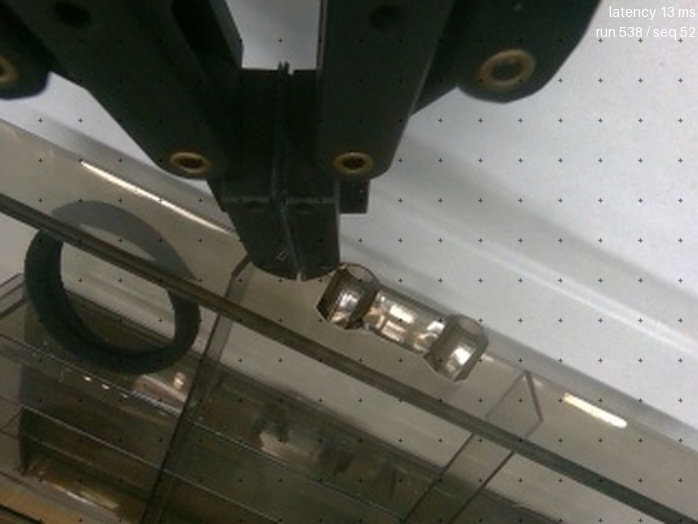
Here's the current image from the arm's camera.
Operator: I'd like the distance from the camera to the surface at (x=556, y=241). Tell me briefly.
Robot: About 131 millimetres from the camera.
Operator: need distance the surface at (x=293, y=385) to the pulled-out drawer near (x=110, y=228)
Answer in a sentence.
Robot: It's about 101 millimetres.
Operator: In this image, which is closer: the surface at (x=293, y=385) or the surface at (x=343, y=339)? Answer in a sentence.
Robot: The surface at (x=343, y=339) is nearer the lens.
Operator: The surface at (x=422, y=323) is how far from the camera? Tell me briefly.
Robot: Estimated at 98 millimetres.
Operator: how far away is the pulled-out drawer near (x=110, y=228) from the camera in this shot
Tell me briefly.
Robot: Estimated at 94 millimetres.
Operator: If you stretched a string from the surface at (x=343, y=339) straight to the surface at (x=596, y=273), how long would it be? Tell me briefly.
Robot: Estimated: 82 millimetres.
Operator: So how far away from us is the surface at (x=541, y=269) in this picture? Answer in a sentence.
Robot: It's about 136 millimetres away.
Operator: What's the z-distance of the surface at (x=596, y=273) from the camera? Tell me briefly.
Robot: 134 millimetres.
